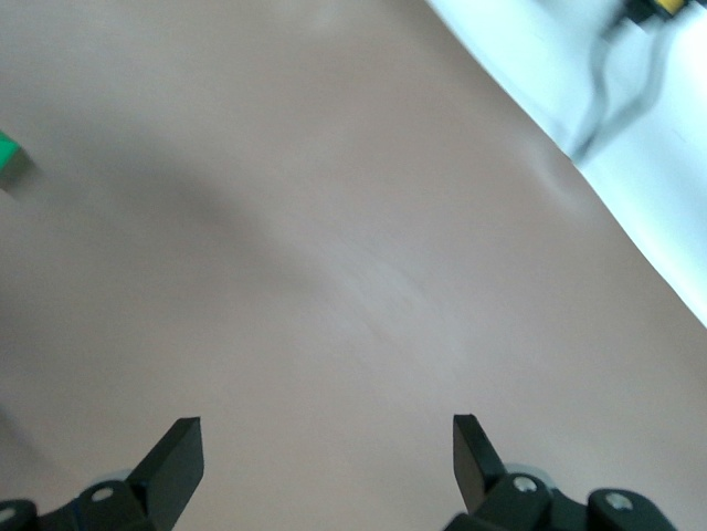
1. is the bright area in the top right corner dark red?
no, it's pale bluish white
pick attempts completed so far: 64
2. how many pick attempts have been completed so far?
64 pick attempts have been completed so far.
3. From the fingertips, how far forward (along the gripper axis) is the green cube at (9,155)?
23.8 cm
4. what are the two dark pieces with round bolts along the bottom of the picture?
they're the black fingers of the gripper.
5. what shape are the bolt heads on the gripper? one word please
round
6. how much do we shift the wrist sideways to center the fingers on the green cube at (9,155)
Left: 30.0 cm
